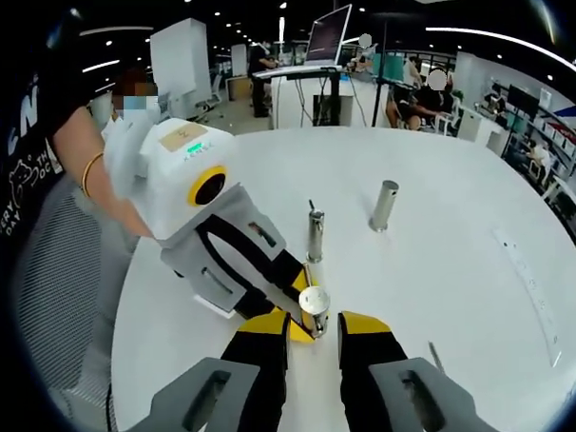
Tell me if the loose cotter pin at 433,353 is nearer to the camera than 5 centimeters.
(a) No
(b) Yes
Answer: a
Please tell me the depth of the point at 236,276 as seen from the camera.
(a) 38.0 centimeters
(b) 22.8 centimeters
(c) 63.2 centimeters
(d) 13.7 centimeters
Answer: d
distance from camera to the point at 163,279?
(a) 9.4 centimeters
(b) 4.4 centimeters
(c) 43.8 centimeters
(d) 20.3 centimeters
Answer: d
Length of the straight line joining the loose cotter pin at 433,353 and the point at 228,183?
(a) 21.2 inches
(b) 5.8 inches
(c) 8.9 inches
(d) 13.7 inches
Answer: c
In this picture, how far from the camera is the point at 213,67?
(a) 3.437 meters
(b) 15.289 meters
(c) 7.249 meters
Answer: a
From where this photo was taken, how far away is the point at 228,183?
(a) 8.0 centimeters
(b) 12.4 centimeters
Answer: b
